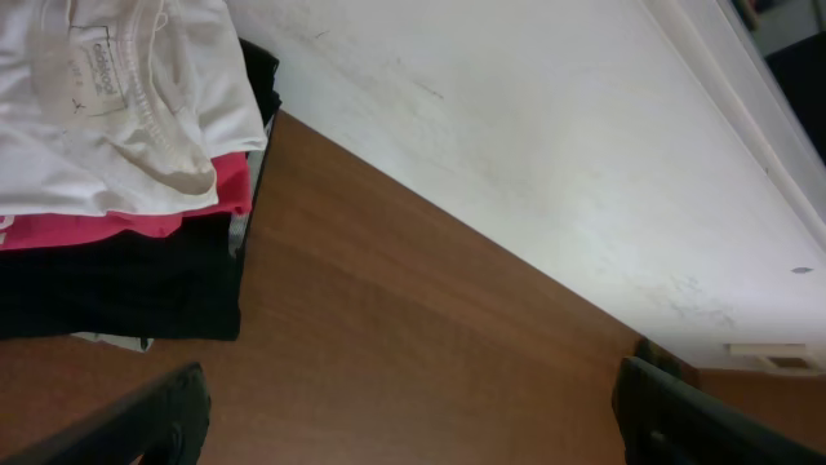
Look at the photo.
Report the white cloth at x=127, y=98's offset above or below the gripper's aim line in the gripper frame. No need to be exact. up by 3 centimetres
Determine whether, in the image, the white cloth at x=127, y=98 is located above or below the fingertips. above
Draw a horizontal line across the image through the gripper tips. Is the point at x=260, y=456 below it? yes
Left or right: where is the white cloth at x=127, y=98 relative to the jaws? left
